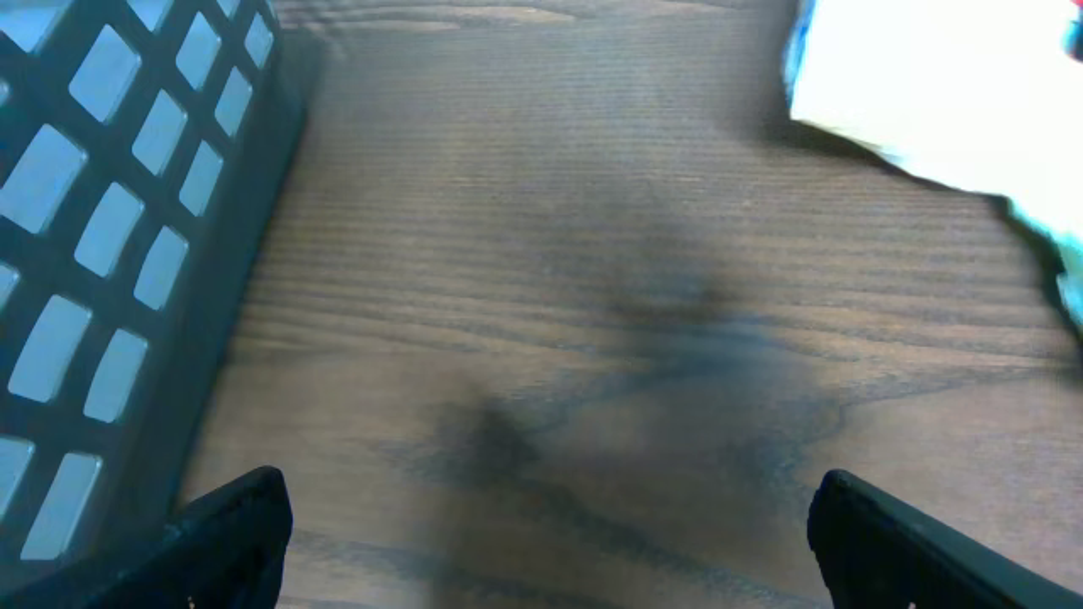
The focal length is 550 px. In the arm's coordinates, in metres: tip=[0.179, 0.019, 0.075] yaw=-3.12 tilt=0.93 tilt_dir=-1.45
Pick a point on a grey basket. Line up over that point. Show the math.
Grey basket: pixel (153, 109)
Going straight down, the gripper lands at: (576, 535)
Gap right in the picture: about -0.119 m
Gap up in the picture: about 0.112 m
Picture right, in the arm's axes = (cos(yaw), sin(yaw)) = (cos(-3.12), sin(-3.12)) = (-1.000, -0.022)
Picture up, in the arm's axes = (-sin(yaw), cos(yaw)) = (0.022, -1.000)
Move = gap right * picture right + gap up * picture up = -0.119 * (-1.000, -0.022) + 0.112 * (0.022, -1.000) = (0.121, -0.109) m
Goal = tip + move = (0.179, 0.019) + (0.121, -0.109) = (0.300, -0.090) m
Distance to move = sqrt(0.121^2 + (-0.109)^2) = 0.163 m
Lined up before the move (within 0.02 m)? 0.163 >= 0.02, so no
